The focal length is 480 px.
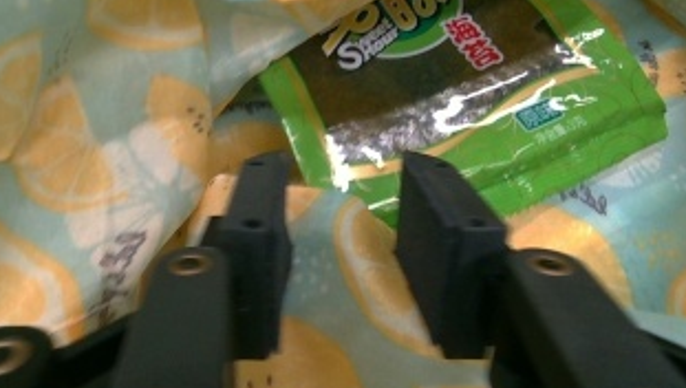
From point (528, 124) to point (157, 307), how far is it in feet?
0.36

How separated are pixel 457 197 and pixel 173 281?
51mm

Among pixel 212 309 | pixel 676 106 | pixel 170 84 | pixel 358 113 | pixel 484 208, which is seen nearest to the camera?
pixel 212 309

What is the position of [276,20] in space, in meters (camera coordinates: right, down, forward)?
(-0.015, -0.040, 0.110)

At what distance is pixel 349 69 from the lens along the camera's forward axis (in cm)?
13.8

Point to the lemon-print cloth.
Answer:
(12, 148)

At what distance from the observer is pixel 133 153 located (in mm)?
103

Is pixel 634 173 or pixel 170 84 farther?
pixel 634 173

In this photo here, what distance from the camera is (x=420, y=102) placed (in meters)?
0.14

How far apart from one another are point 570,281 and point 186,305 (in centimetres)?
5.5

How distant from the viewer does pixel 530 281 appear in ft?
0.23

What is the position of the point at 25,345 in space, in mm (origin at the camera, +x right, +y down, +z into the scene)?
(-41, 19, 59)

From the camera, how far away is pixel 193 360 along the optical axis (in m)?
0.05

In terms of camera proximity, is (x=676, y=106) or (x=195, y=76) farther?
(x=676, y=106)

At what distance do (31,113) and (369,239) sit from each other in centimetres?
7.7

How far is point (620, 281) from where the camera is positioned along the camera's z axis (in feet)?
0.45

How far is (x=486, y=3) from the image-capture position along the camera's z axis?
0.15 meters

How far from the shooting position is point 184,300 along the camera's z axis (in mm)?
64
